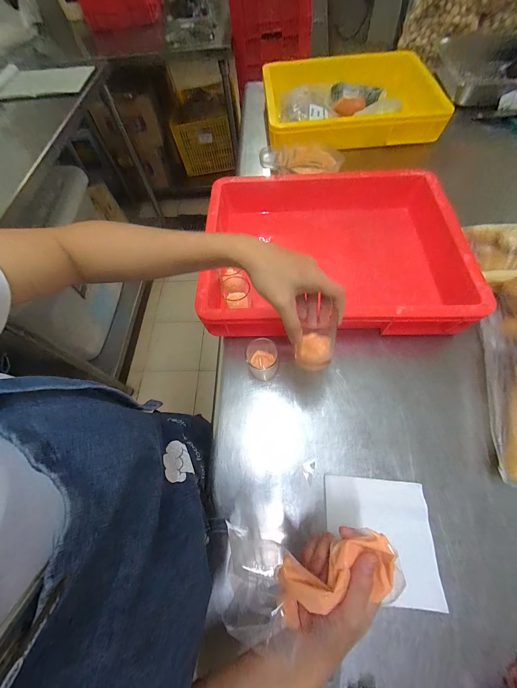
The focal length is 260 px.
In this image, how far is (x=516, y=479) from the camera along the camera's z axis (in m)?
0.32

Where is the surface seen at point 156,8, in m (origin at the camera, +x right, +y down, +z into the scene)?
(-0.546, -1.807, 1.391)

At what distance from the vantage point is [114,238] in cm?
24.7

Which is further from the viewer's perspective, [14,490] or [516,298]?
[516,298]

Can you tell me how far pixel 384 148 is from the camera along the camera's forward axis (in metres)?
0.72

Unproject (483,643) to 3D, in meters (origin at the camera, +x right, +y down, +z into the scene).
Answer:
(0.242, 0.322, 0.278)

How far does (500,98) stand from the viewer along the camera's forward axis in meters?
0.74

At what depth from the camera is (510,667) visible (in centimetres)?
27.1

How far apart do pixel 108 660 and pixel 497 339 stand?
1.809 feet

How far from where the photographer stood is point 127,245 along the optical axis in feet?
0.81

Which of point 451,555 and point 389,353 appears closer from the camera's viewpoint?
point 451,555

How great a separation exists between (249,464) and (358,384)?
20.9 centimetres

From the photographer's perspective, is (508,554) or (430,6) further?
(430,6)

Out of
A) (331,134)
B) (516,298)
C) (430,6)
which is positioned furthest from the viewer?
(430,6)

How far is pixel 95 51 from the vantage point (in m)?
1.52

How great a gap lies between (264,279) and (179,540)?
0.772 feet

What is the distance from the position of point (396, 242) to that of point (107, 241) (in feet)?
1.74

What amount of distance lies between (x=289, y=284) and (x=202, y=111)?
2.46 m

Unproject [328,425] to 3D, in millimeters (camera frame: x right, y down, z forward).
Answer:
(106, 123, 392)

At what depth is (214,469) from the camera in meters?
0.38

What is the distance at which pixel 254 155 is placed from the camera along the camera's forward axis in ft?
2.45

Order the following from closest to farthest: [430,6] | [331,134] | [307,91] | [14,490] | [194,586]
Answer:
[14,490], [194,586], [331,134], [307,91], [430,6]

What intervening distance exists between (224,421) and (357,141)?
78.5cm
